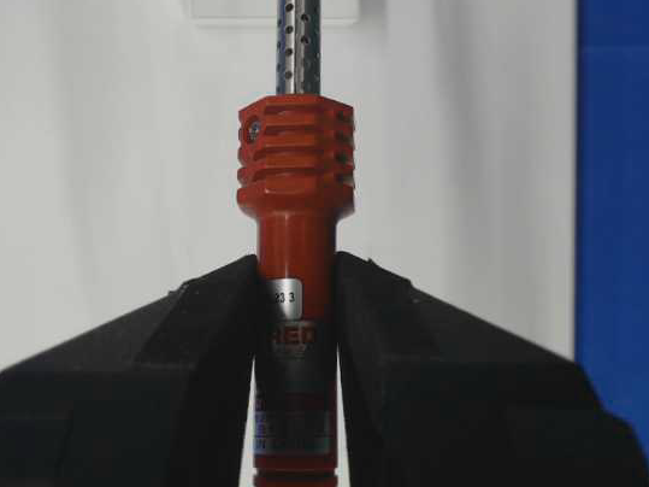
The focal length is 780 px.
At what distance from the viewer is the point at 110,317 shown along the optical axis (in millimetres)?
273

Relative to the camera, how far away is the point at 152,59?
0.872 ft

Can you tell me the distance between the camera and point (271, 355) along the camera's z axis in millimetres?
149

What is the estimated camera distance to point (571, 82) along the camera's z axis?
11.80 inches

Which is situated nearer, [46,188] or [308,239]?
[308,239]

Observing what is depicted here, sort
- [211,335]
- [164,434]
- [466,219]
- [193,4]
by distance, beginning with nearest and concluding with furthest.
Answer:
[164,434], [211,335], [193,4], [466,219]

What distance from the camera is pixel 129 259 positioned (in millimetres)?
272

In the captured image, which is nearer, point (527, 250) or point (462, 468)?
point (462, 468)

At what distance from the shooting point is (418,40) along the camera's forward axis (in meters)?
0.28

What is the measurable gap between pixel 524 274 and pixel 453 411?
0.24m

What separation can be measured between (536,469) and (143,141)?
22.0 cm

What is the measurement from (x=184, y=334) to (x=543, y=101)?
0.23 m

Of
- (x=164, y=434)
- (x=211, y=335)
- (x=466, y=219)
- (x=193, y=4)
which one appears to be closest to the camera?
(x=164, y=434)

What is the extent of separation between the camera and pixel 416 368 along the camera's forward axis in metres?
0.08

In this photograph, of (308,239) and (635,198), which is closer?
(308,239)

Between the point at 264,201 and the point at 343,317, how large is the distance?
2.8cm

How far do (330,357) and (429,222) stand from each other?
151 millimetres

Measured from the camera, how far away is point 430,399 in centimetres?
8.0

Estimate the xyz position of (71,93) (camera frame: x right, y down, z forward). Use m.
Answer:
(-0.085, -0.051, 0.262)

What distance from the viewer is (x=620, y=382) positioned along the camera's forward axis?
0.33 meters

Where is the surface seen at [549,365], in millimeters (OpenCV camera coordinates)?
(24, 13, 85)

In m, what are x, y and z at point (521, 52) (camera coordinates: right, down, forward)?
(0.074, -0.071, 0.293)

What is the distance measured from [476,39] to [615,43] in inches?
2.38
